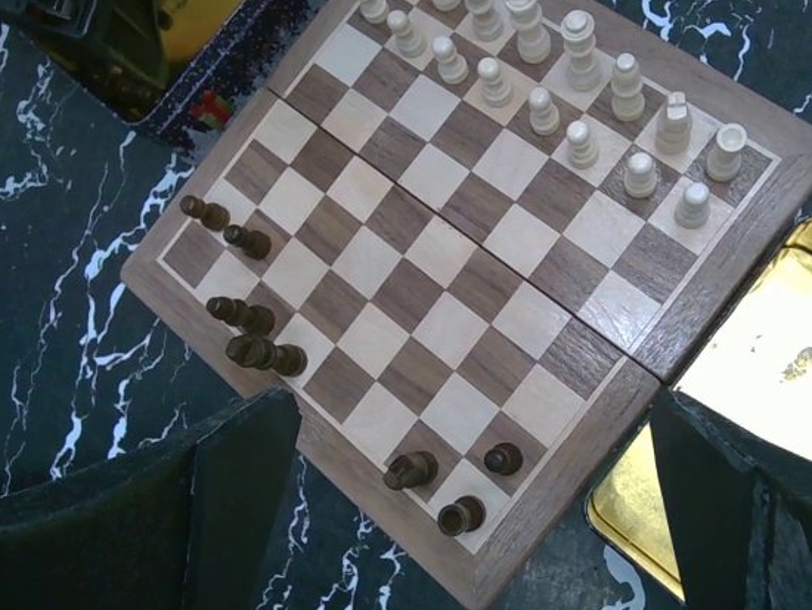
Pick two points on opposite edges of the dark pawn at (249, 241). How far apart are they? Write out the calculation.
Real span ~ 2.7 cm
Edges: (225, 229), (270, 252)
Apparent span = sqrt((270 - 225)**2 + (252 - 229)**2) = 51 px
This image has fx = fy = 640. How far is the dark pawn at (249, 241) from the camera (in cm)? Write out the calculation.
Depth = focal length * real span / apparent span = 640 * 2.7 / 51 = 33.9 cm
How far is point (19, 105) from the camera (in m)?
0.450
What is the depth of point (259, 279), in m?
0.357
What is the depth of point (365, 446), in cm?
32.8
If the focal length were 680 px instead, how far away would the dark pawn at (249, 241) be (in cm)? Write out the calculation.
Depth = focal length * real span / apparent span = 680 * 2.7 / 51 = 36.0 cm
